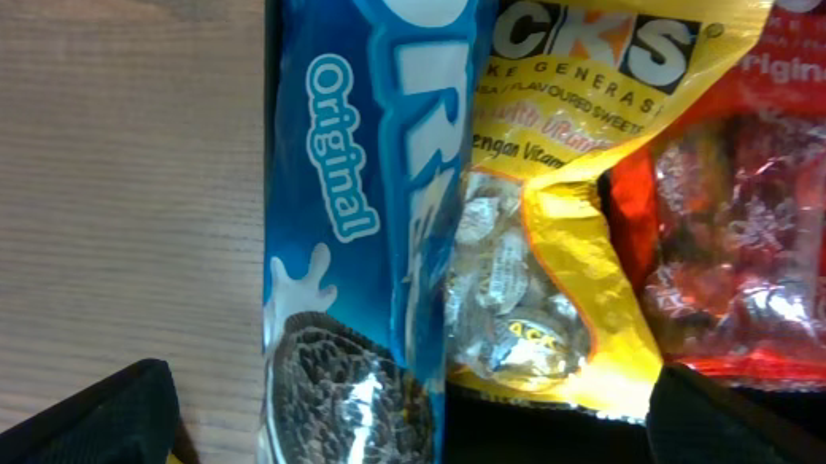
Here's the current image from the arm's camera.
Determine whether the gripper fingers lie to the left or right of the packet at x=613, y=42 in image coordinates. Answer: left
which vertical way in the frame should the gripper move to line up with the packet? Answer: up
